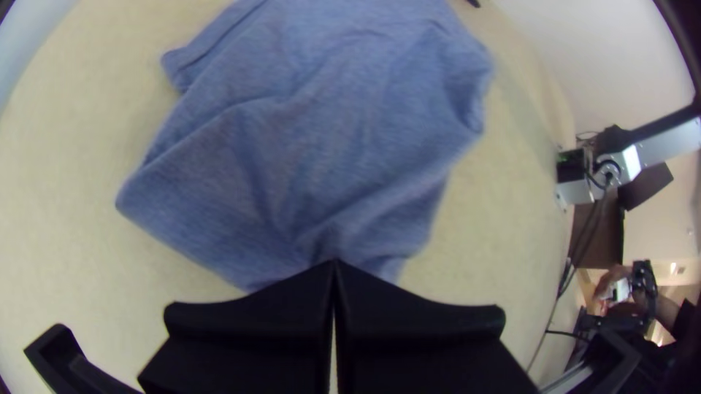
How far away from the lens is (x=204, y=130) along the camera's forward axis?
103mm

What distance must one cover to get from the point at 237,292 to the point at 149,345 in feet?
0.259

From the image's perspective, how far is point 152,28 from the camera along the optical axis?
0.409 ft

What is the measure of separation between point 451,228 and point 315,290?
0.157 metres

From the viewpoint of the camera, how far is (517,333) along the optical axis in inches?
8.56

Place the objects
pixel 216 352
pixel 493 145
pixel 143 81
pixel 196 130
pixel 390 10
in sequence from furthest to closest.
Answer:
pixel 493 145 → pixel 390 10 → pixel 143 81 → pixel 196 130 → pixel 216 352

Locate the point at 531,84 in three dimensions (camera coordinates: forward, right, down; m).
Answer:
(0.274, 0.315, -0.187)

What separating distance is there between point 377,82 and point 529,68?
0.364 metres

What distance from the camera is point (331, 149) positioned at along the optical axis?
0.126 m

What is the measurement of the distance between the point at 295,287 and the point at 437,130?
0.121 metres

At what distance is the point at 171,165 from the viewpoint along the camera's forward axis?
3.80 inches

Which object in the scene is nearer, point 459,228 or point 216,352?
point 216,352

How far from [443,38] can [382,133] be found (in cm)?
11.9

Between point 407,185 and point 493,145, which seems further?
point 493,145

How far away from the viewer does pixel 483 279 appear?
0.197 meters

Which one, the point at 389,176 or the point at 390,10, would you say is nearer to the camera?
the point at 389,176

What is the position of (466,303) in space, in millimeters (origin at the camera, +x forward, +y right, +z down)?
(189, 119, 91)

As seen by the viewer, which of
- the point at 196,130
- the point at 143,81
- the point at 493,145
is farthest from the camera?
the point at 493,145

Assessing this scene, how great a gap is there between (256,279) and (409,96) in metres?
0.139

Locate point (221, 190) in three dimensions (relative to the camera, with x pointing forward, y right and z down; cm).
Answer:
(10.7, -5.0, -0.5)

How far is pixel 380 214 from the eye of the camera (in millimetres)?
121

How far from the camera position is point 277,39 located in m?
0.128

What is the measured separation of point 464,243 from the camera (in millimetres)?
191
